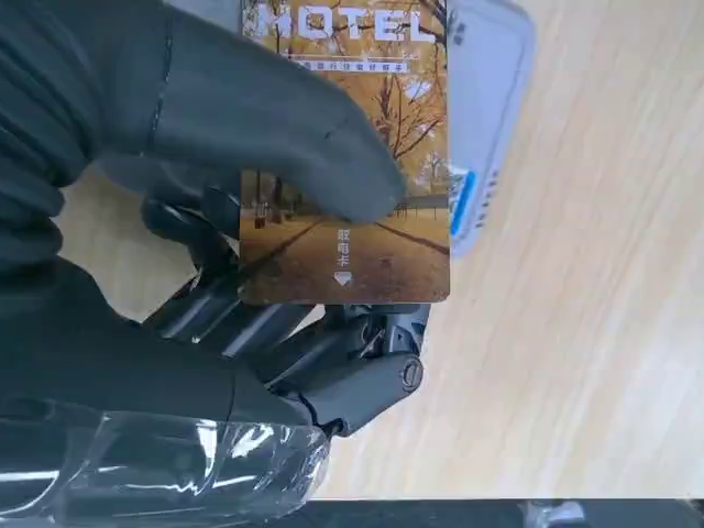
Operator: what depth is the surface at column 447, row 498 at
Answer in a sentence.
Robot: In camera coordinates, the surface at column 447, row 498 has a depth of 22.0 cm.
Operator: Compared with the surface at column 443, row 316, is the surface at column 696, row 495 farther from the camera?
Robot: Yes.
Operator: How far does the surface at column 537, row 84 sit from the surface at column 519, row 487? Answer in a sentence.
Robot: The distance from the surface at column 519, row 487 to the surface at column 537, row 84 is 19.0 cm.
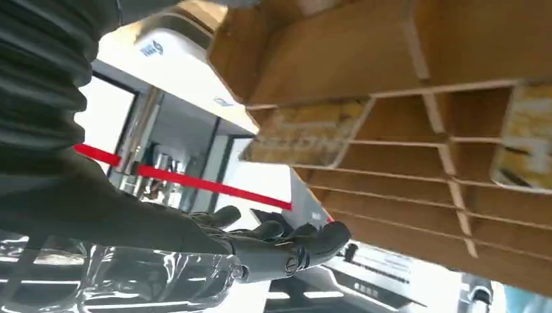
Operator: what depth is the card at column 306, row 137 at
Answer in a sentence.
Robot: In camera coordinates, the card at column 306, row 137 has a depth of 12.6 cm.
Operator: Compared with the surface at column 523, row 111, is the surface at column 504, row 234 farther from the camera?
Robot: Yes.
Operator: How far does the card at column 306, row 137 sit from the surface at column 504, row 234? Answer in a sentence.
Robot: The distance from the surface at column 504, row 234 to the card at column 306, row 137 is 13.0 cm.
